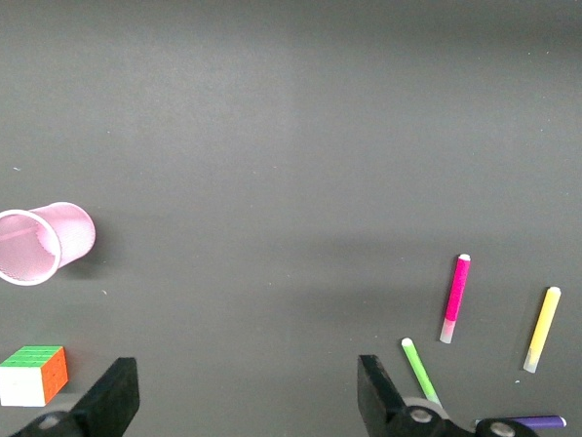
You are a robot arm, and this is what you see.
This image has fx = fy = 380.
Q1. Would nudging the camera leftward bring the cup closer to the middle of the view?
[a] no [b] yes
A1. [b] yes

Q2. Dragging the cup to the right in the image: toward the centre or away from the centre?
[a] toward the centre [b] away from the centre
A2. [a] toward the centre

